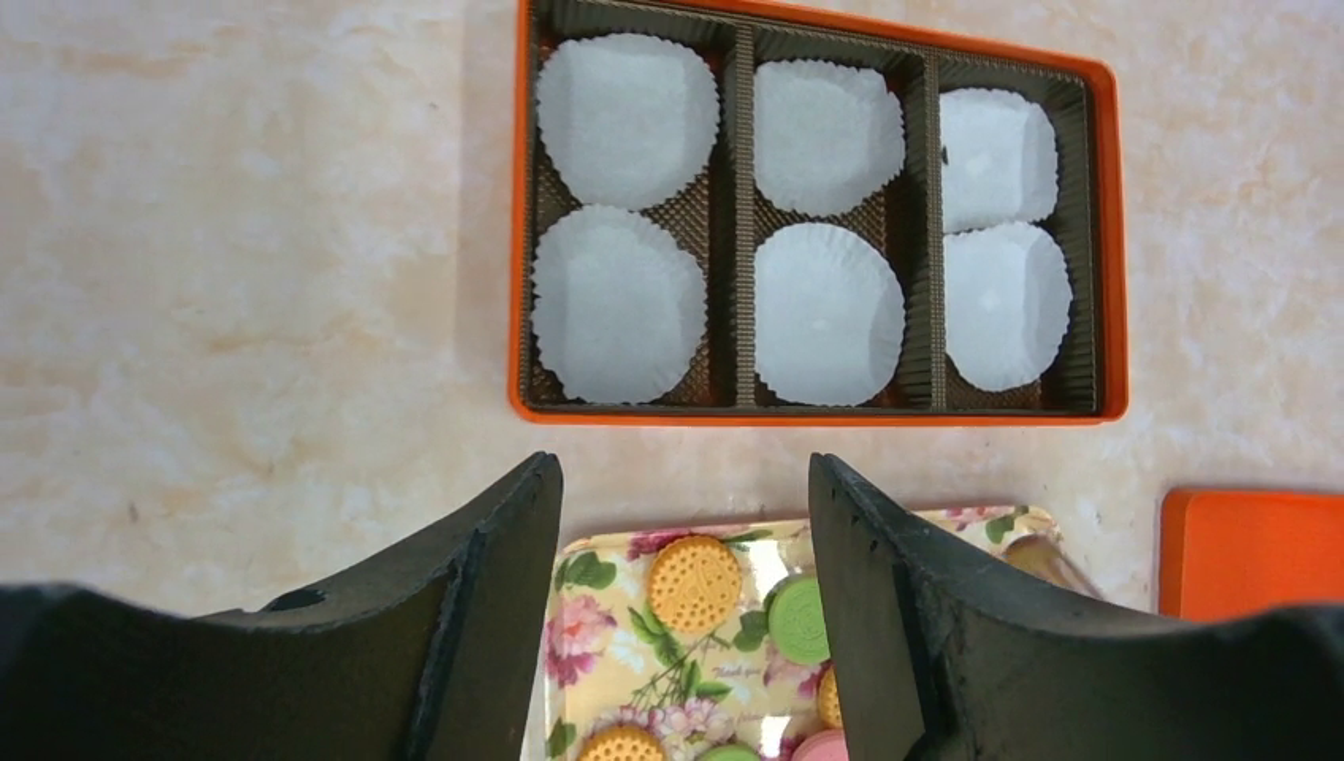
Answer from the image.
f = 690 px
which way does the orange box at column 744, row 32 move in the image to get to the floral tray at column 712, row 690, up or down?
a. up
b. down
b
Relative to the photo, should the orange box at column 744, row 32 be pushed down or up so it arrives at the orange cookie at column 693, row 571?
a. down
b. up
a
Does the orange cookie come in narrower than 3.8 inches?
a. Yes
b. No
a
